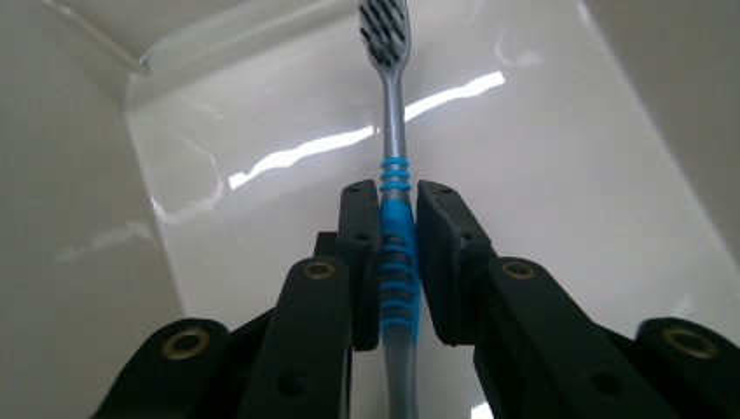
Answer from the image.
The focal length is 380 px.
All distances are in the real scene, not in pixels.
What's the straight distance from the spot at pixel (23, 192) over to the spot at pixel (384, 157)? 0.092 m
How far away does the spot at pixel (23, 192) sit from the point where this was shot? 0.092 m
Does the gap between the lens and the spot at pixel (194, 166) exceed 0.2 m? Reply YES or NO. NO
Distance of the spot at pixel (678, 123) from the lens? 0.119 m
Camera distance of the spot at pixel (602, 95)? 0.133 m
